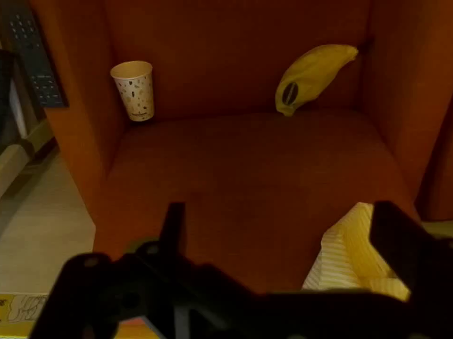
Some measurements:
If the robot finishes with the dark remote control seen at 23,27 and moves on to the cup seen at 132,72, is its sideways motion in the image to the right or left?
right
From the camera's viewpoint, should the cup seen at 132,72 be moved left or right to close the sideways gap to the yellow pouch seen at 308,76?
right
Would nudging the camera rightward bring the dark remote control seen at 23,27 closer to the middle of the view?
no
